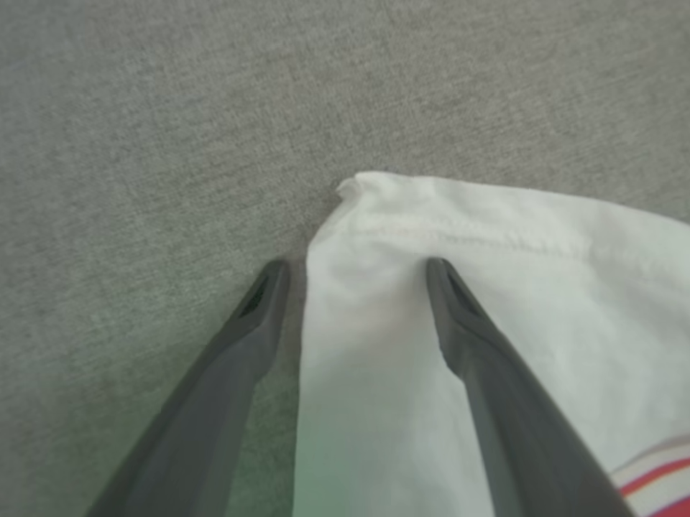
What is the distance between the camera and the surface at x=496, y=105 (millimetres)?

101

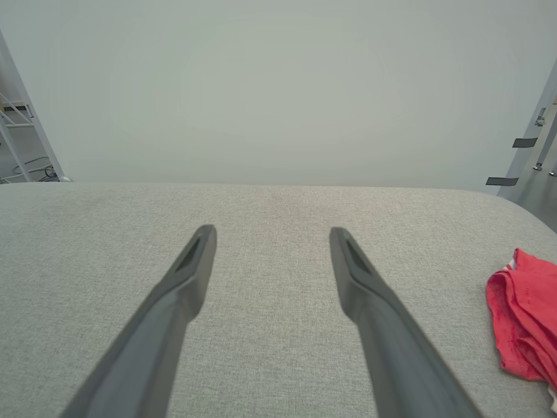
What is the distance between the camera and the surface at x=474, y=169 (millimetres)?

657

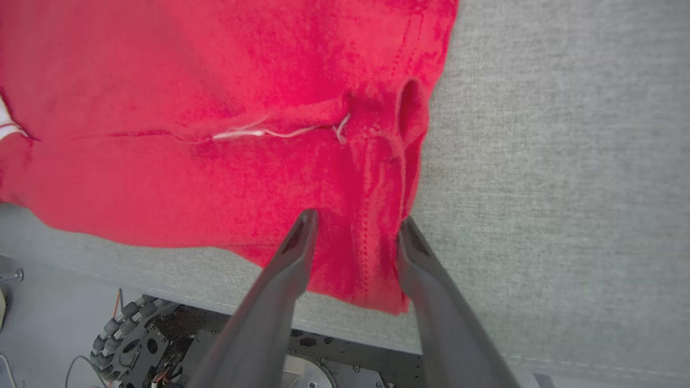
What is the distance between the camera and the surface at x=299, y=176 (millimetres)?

116

